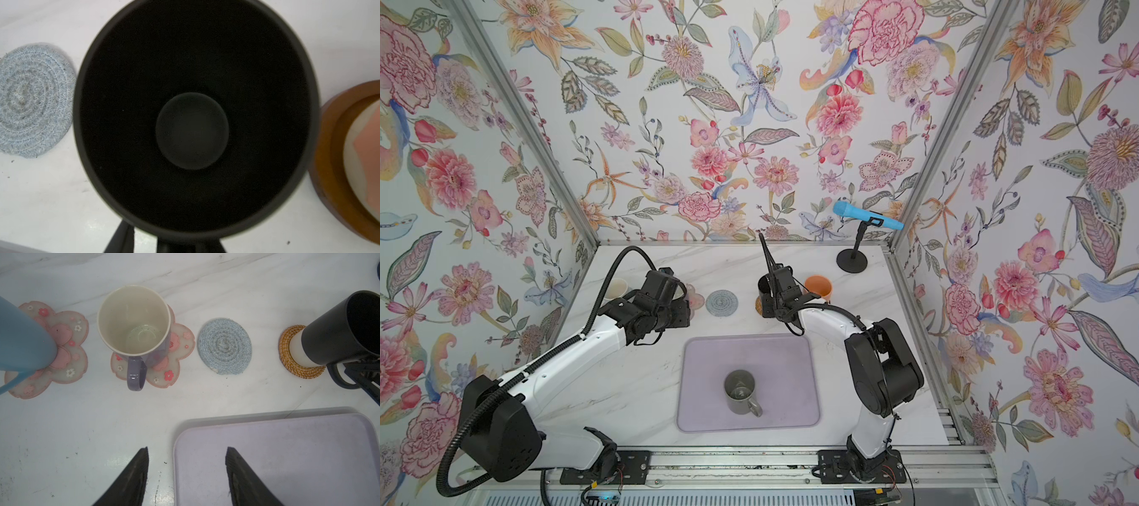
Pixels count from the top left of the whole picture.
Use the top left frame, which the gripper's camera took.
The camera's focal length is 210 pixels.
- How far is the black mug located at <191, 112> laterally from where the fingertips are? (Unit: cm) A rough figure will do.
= right 2
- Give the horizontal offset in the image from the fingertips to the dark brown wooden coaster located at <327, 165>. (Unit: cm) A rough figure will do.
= right 12
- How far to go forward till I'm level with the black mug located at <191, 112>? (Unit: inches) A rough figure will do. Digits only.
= 3
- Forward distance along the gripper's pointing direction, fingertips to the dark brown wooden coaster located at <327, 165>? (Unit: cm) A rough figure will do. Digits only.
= 6
